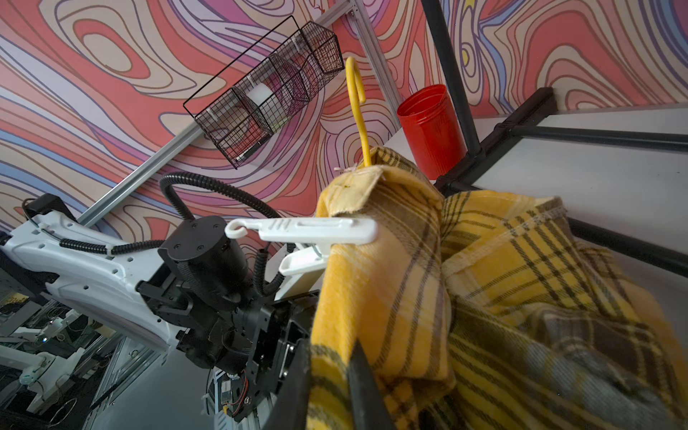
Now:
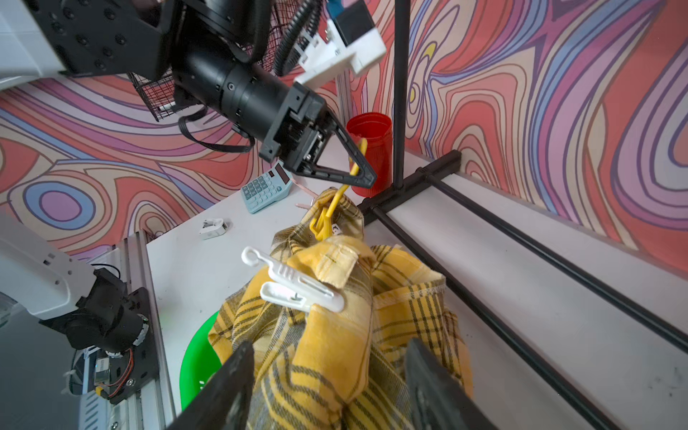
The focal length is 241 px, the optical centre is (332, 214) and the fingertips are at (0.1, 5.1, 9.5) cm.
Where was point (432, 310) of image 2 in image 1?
[552, 243]
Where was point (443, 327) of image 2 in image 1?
[583, 264]
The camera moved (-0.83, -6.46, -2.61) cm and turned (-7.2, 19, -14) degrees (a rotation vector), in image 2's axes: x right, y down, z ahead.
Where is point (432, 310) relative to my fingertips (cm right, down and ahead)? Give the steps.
Same point in image 1: (552, 243)
Lens distortion: small, but non-square pixels can throw off triangulation
Estimated depth ≈ 24.2 cm
Right of the camera ≈ 10.1 cm
Down from the camera ≈ 8.9 cm
Offset = (right, down, depth) - fingertips = (10.1, 8.9, 24.2) - (0.1, 5.1, 9.5) = (10.0, 3.8, 14.7) cm
Would closing now pinch that exact spot? no
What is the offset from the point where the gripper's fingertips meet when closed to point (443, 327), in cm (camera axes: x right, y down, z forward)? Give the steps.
Same point in image 1: (583, 264)
Lens distortion: small, but non-square pixels can throw off triangulation
Estimated depth ≈ 24.6 cm
Right of the camera ≈ 11.4 cm
Down from the camera ≈ 10.8 cm
Offset = (right, down, depth) - fingertips = (11.4, 10.8, 24.6) - (0.1, 5.1, 9.5) = (11.3, 5.7, 15.1) cm
Would closing now pinch that exact spot? no
